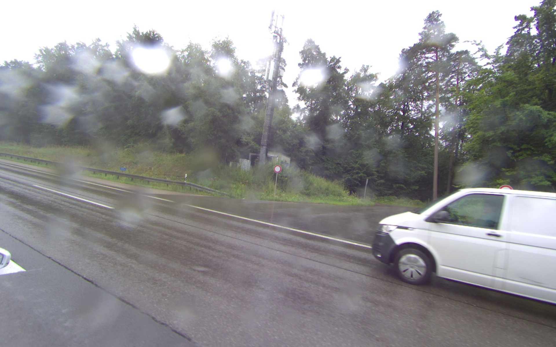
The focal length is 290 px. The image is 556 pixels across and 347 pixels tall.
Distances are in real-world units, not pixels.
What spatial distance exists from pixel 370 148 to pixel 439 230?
45330 mm

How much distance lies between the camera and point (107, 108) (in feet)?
114

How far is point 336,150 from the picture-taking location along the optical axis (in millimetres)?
53942

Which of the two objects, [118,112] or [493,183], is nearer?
[493,183]

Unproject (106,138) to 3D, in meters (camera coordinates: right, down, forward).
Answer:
(-21.99, -5.23, 36.32)

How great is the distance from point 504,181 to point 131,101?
3622 centimetres

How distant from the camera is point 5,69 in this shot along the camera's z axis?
57.2 metres

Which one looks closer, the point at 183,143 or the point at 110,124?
the point at 183,143

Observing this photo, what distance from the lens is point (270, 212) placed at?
23041 millimetres

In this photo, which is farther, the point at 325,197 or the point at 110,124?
the point at 110,124

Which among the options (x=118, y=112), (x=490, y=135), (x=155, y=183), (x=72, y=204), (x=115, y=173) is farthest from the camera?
(x=118, y=112)

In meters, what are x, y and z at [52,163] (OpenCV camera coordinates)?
(-24.01, -1.84, 30.27)

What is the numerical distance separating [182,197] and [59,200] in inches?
461

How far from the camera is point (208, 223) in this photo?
8.82 m

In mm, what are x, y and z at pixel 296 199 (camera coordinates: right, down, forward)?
(1352, 1387, 22823)

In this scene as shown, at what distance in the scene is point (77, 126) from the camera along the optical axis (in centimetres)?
4137

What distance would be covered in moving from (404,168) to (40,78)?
65.8 m

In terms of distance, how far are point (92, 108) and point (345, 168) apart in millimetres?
38927

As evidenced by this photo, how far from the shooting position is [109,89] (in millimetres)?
36027

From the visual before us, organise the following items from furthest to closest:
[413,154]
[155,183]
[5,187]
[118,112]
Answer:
[413,154], [118,112], [155,183], [5,187]

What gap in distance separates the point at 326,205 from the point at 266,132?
448 inches

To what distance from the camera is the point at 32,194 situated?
32.8 ft

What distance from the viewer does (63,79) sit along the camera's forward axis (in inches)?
1833
